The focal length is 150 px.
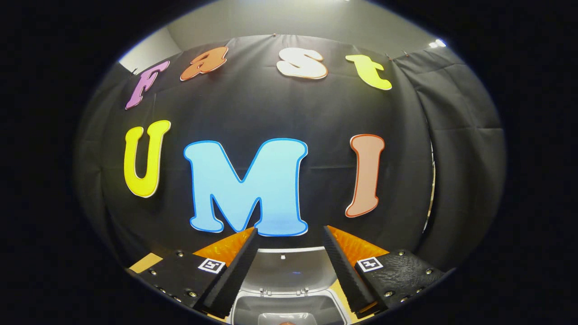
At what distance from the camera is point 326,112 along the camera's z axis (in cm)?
37.6

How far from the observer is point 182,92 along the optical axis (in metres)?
0.33

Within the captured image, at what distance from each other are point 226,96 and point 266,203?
36.7 centimetres

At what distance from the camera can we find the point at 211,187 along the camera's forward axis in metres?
0.33

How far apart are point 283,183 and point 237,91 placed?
333mm

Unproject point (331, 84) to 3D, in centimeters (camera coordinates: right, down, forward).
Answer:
(13.7, -31.2, 38.6)

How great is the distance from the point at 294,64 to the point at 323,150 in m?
0.37

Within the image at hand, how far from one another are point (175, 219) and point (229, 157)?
12.16 inches

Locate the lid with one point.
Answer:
(285, 271)

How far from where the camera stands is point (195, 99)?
0.33 metres

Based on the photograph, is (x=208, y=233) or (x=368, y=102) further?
(x=368, y=102)

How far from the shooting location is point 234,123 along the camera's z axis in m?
0.35

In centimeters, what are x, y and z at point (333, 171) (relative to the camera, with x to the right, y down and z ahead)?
(11.5, 1.3, 37.3)

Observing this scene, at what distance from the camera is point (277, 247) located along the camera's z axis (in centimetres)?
36.3

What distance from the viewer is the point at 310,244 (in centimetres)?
37.8

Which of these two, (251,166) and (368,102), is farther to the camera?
(368,102)

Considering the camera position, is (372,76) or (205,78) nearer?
(205,78)

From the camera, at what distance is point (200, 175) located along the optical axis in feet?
1.06
